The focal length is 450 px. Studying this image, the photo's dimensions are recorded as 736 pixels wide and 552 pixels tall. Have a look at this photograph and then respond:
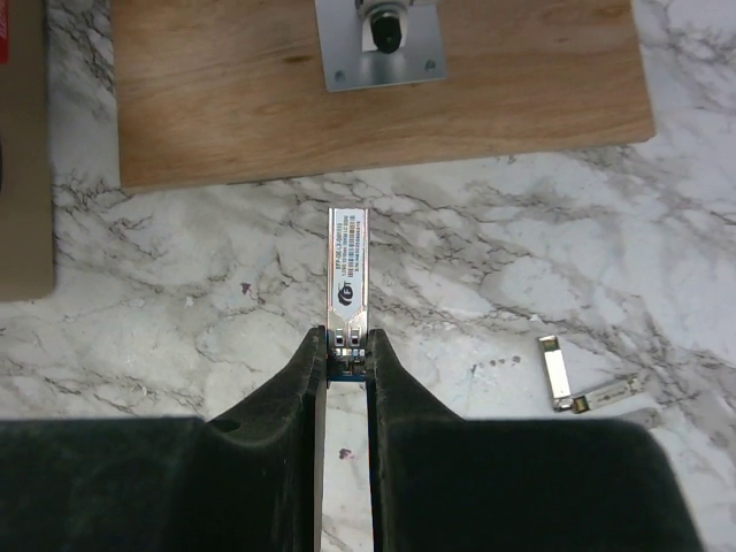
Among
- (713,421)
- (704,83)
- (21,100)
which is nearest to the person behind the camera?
(21,100)

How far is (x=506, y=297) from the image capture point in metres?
0.369

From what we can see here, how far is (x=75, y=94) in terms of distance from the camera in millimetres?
373

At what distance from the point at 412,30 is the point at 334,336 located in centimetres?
32.5

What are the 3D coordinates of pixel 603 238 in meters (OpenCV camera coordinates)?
(0.194, -0.034, 0.376)

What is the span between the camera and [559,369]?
0.359 meters

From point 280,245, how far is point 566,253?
0.237 m

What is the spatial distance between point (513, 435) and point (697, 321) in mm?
428

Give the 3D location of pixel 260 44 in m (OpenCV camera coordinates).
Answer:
(-0.092, -0.194, 0.370)

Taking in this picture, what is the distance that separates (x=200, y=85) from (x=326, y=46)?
0.352 feet

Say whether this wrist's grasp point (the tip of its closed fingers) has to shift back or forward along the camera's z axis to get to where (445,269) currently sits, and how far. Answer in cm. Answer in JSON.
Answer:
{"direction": "forward", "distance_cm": 22.0}

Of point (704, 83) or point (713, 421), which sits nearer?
point (713, 421)

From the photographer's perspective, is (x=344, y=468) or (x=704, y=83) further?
(x=704, y=83)

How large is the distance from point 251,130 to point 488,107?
0.639 feet

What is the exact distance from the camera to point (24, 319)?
1.161ft

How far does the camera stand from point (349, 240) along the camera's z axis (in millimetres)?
140

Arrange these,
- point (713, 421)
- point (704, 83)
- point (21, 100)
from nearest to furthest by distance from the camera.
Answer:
point (21, 100) → point (713, 421) → point (704, 83)

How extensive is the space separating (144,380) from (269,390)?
0.308 metres

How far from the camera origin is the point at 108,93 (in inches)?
14.74

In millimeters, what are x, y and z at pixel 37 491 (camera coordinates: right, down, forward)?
(-23, 15, 31)

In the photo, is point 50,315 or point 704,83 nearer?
point 50,315

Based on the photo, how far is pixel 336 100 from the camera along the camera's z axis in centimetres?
36.7

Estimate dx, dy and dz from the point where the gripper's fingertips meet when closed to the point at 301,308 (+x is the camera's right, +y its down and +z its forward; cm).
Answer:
(-5.0, 0.4, 21.4)

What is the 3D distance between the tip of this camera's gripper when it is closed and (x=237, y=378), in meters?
0.237

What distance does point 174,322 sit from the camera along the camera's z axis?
358mm

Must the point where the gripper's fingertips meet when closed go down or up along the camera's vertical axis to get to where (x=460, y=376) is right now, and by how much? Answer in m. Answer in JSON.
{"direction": "down", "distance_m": 0.059}

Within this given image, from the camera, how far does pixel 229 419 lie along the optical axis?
78 mm
